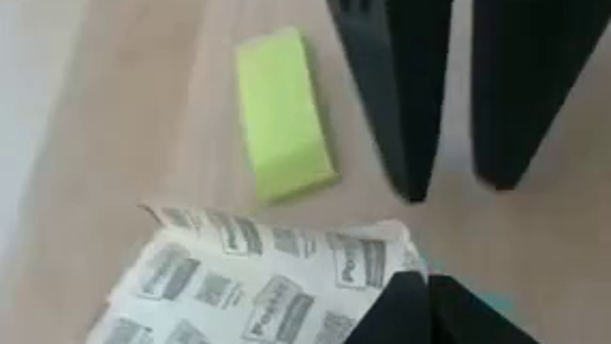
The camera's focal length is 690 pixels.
Prompt: i need the depth for the white printed sheet at column 370, row 272
Response: 14.9 cm

Prompt: how much further is the tiny yellow eraser at column 285, row 118 than the point at column 453, row 208 from the cam
Response: 2.8 cm

Prompt: Estimate the distance from the camera to the point at column 327, row 298.
Response: 14.7 cm

Prompt: What is the distance between the camera and the point at column 603, row 199?
Response: 14.5 cm

Prompt: Looking at this photo, what's the depth of the point at column 204, row 52?
Response: 21.4 cm

